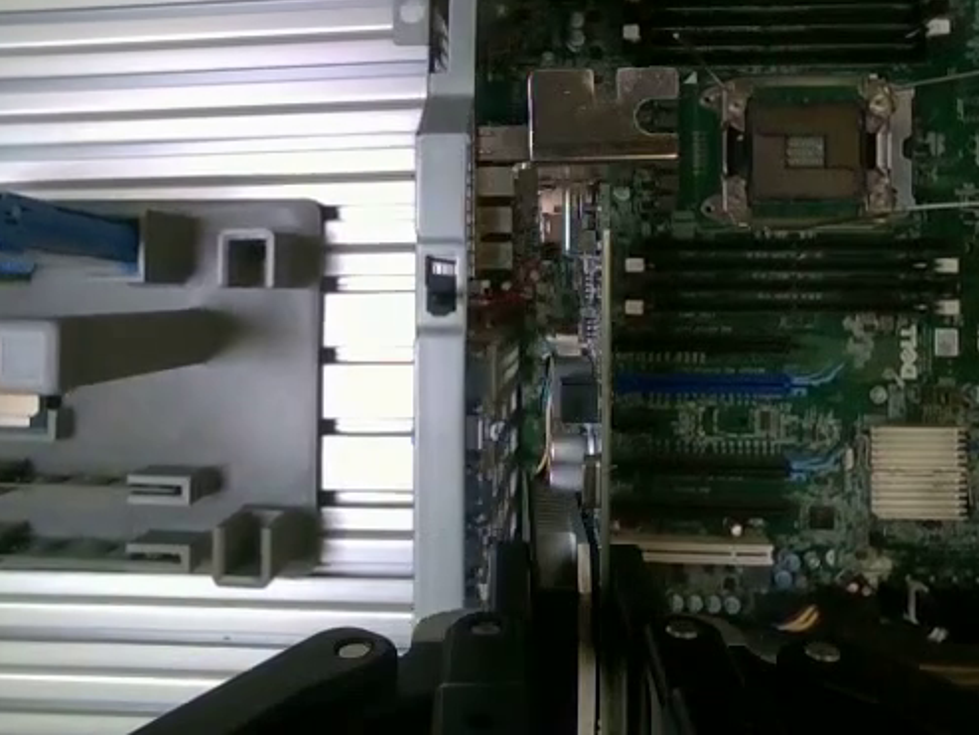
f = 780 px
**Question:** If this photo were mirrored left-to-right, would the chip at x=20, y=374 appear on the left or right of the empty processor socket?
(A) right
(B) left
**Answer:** A

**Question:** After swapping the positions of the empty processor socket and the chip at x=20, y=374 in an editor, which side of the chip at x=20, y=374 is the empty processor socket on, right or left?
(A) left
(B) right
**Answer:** A

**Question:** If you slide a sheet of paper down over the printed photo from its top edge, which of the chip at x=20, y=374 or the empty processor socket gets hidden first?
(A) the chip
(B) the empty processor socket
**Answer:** B

